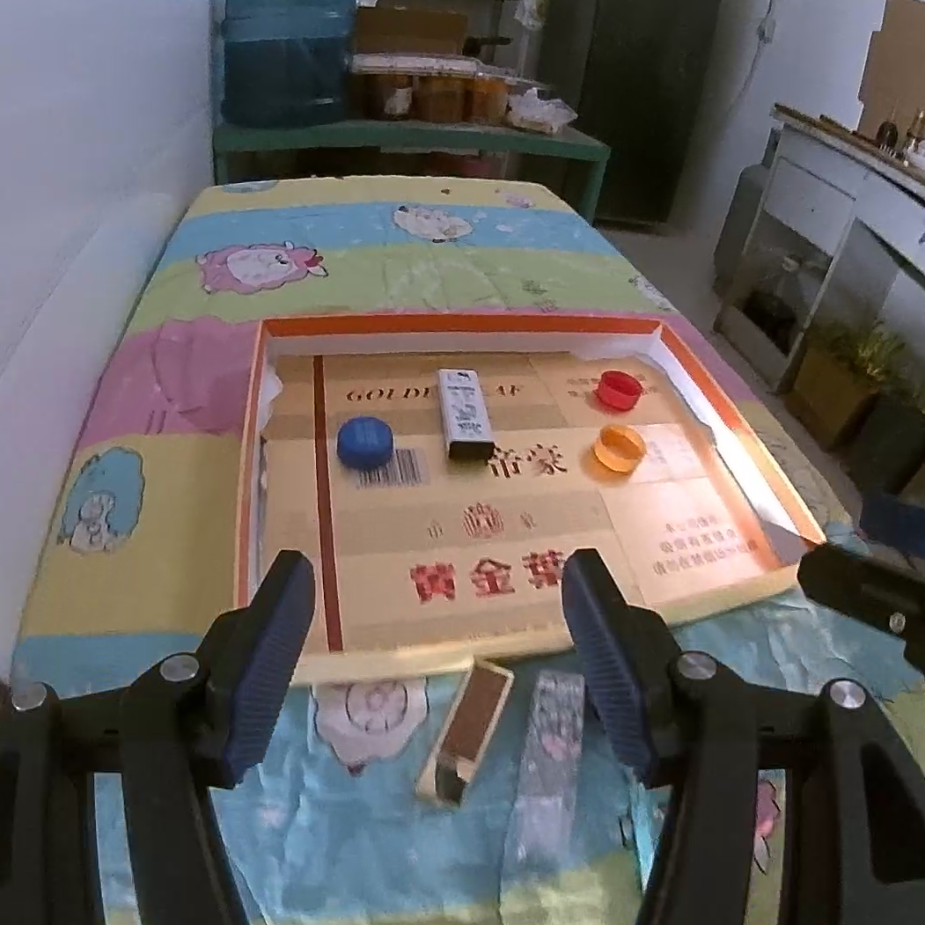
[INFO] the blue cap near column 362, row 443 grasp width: 2.9 cm.
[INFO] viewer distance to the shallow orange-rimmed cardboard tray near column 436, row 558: 24.9 cm.
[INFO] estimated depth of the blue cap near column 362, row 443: 27.5 cm.
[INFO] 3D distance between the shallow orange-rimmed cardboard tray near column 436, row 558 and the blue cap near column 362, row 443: 7.0 cm.
